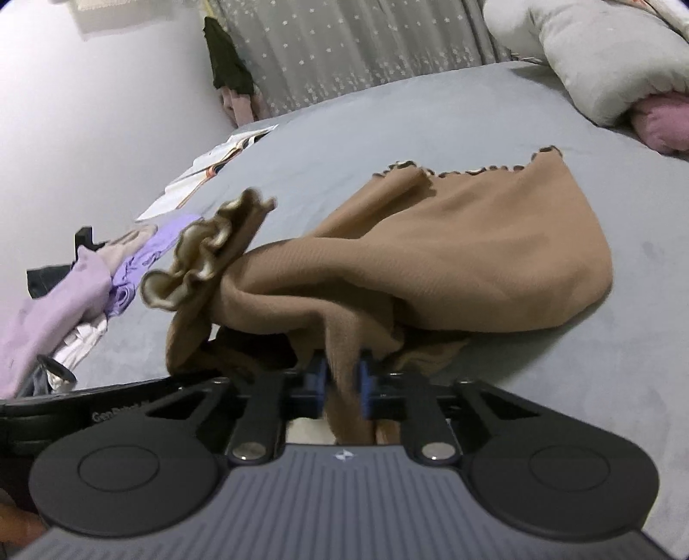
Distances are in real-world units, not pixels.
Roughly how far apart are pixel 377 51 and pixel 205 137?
1341mm

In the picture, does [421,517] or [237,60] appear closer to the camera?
[421,517]

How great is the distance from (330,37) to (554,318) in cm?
235.1

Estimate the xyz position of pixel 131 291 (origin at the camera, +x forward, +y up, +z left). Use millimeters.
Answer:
(469, -19, 372)

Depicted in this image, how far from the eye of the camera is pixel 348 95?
4.055ft

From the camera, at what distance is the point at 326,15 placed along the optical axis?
5.401 feet

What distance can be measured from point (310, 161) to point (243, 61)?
209.7 centimetres

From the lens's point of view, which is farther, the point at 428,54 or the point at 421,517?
the point at 428,54

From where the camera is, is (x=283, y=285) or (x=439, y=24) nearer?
(x=283, y=285)

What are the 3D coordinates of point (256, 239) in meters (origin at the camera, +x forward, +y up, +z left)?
(0.430, 0.058, 0.124)

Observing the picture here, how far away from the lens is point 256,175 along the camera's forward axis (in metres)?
0.705

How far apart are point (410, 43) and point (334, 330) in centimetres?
225.7

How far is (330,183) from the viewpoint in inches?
19.17

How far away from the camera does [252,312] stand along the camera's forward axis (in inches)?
5.22

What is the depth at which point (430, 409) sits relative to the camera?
7.2 cm

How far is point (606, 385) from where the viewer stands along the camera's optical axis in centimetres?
13.5

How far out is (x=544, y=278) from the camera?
162 mm

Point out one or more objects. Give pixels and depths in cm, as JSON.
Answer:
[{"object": "frilled cuff", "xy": [202, 253], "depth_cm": 14.0}]
